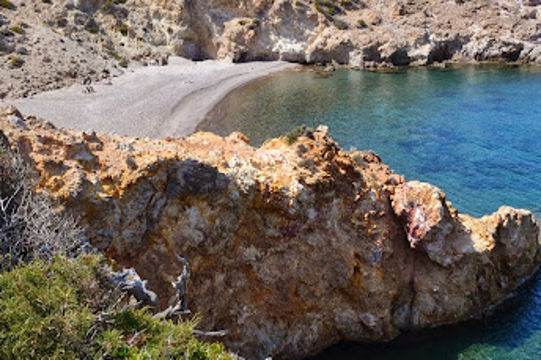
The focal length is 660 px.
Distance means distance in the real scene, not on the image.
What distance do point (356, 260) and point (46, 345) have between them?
1203cm

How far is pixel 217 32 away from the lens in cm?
5871

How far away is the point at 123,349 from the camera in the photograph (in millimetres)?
8716

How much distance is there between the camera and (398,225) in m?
19.9

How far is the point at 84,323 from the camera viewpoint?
835cm

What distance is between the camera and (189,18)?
188 feet

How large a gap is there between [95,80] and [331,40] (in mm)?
21489

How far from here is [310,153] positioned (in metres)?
18.3

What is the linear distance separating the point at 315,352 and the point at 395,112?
2858cm

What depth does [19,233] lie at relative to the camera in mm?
10681

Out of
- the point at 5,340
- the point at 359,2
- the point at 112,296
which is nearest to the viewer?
the point at 5,340

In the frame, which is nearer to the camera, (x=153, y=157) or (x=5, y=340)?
(x=5, y=340)

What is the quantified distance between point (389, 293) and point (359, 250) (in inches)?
69.4

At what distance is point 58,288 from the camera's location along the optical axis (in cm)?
898

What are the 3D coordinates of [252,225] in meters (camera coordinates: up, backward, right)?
(-1.20, -17.59, -0.46)

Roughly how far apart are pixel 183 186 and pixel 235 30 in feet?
144

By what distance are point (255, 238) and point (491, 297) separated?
348 inches

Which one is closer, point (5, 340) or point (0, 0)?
point (5, 340)

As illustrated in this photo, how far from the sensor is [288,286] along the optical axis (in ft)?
60.4

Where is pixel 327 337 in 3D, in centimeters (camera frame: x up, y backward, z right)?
(-462, -1942, 170)

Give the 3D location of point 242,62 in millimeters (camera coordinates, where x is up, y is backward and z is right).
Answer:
(10432, -58667, -2369)

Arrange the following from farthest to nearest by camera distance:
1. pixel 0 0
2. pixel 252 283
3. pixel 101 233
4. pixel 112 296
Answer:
pixel 0 0 → pixel 252 283 → pixel 101 233 → pixel 112 296
